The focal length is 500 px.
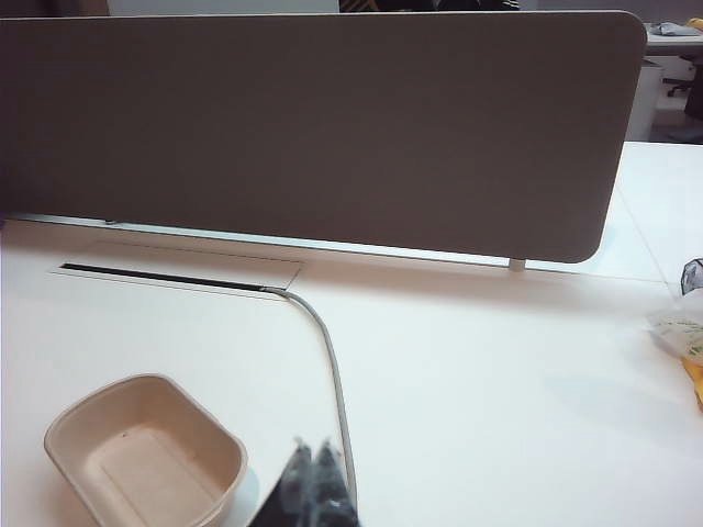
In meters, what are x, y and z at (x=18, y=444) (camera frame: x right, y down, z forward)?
(-0.328, 0.176, 0.482)

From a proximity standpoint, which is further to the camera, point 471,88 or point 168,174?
point 168,174

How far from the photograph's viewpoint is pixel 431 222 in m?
0.704

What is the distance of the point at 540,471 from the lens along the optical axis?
1.434 ft

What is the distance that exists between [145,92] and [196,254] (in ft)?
0.821

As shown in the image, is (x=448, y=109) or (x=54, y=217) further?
(x=54, y=217)

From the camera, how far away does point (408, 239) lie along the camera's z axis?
0.731m

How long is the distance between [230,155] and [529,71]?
0.419 metres

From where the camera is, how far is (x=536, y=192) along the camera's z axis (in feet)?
2.104

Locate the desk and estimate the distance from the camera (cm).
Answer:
(176, 277), 74.5 cm

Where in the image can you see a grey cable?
[333, 362]

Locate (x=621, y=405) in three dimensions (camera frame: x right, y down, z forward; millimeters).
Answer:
(262, 143, 500)

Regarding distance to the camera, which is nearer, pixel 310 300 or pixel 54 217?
pixel 310 300

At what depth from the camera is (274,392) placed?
0.532 m

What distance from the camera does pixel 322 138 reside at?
2.220 feet

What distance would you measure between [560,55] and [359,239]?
1.168 ft

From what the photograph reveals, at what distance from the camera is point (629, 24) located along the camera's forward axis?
1.702 ft

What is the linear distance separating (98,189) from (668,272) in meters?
0.892

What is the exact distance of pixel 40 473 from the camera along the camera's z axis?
45.2 cm
